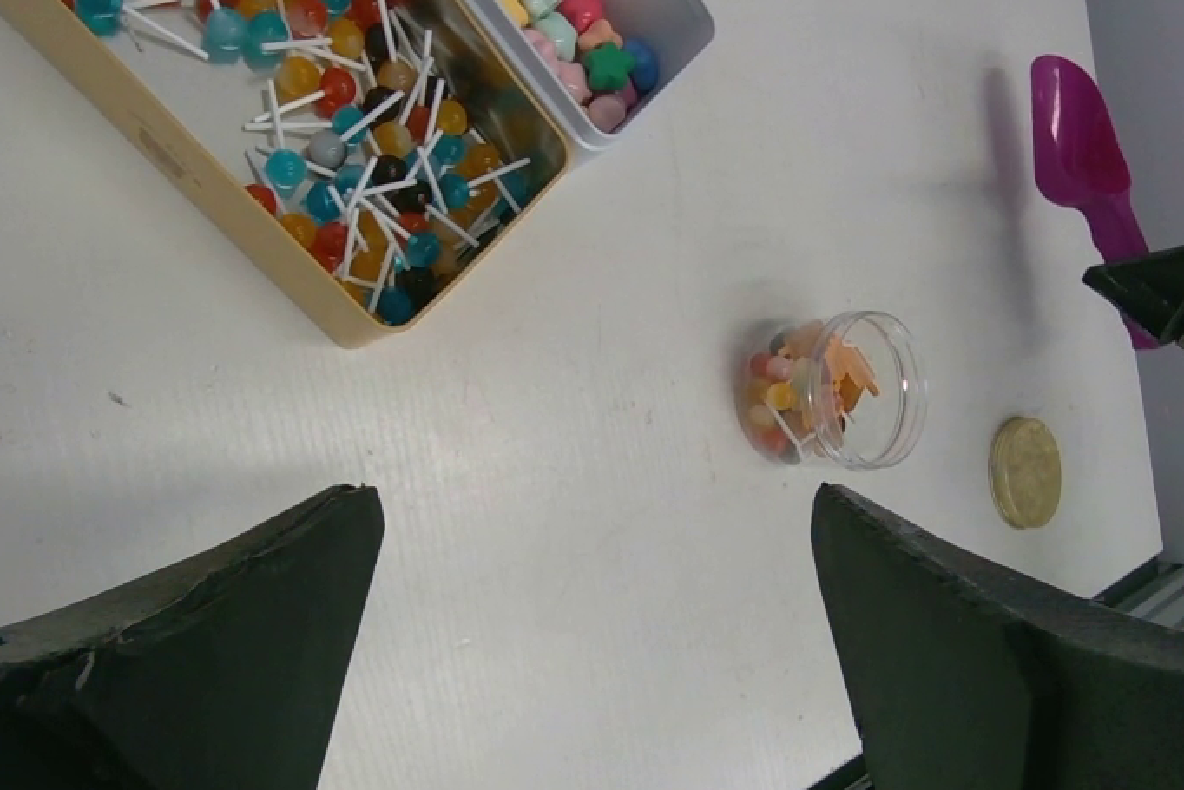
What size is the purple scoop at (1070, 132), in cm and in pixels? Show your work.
Real size ~ 15.5 cm
Opposite edges: (1051, 55), (1103, 259)
Apparent size = sqrt((1103 - 1051)**2 + (259 - 55)**2) = 211 px
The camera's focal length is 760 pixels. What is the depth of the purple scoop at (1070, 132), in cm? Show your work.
Depth = focal length * real size / apparent size = 760 * 15.5 / 211 = 55.8 cm
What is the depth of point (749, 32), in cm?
43.4
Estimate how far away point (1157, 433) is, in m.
0.762
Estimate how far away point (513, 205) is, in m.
0.319
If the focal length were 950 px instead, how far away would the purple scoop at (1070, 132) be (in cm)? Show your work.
Depth = focal length * real size / apparent size = 950 * 15.5 / 211 = 69.8 cm
